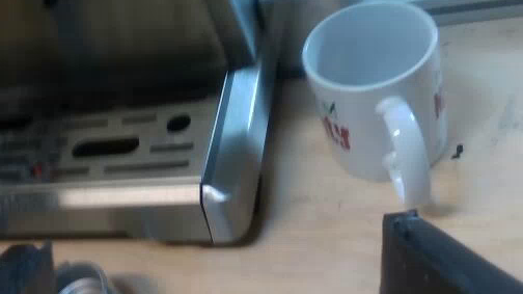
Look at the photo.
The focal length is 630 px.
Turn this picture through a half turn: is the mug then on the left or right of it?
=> left
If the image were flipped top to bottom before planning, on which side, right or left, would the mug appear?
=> right
